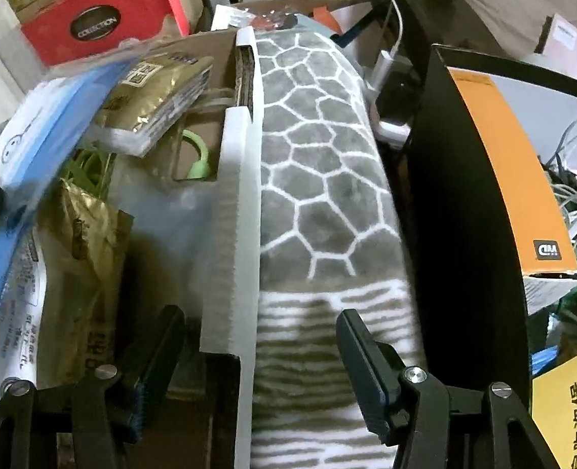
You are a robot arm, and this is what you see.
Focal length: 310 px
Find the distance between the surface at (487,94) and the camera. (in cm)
Close to 14.4 cm.

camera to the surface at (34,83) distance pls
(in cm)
About 50.3 cm.

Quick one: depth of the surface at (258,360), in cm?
It's roughly 13.2 cm from the lens.

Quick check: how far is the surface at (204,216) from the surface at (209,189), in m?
I get 0.016 m.

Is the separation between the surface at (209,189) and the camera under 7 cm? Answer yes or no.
no

